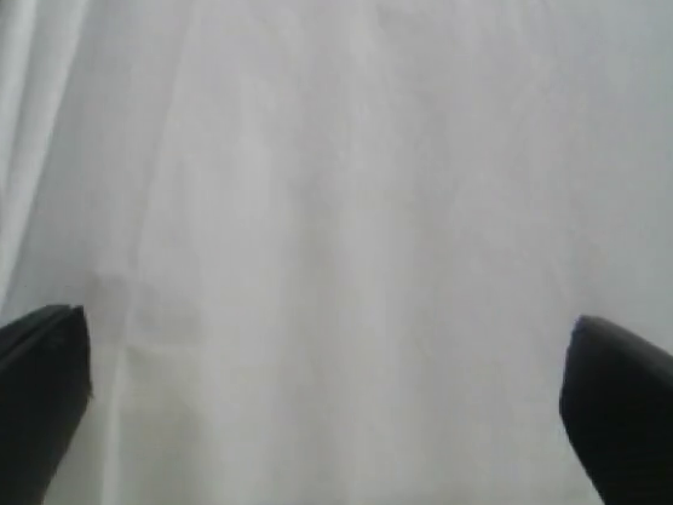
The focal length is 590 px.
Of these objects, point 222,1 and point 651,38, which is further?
point 651,38

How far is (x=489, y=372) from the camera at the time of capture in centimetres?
70.7

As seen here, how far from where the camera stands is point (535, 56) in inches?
28.60

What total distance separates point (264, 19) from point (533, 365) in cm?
50.5

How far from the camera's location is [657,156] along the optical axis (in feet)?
2.488

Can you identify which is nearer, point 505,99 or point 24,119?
point 24,119

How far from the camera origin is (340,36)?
2.200ft

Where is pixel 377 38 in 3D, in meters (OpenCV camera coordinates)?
(0.047, -0.249, 0.681)

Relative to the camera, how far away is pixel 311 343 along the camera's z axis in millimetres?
660

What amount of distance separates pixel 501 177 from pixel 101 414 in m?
0.510

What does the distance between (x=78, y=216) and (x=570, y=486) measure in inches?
24.87

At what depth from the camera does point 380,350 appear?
2.230 feet

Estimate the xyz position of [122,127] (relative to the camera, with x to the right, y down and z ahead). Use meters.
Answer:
(-0.220, -0.128, 0.609)

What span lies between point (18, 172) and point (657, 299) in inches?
29.13

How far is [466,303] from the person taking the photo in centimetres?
70.2

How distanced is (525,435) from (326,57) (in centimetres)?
49.5

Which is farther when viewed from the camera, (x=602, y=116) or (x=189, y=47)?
(x=602, y=116)

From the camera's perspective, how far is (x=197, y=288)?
2.051ft

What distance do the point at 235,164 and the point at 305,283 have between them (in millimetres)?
151

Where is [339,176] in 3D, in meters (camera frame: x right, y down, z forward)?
(0.003, -0.086, 0.664)

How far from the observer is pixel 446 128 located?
69.8cm
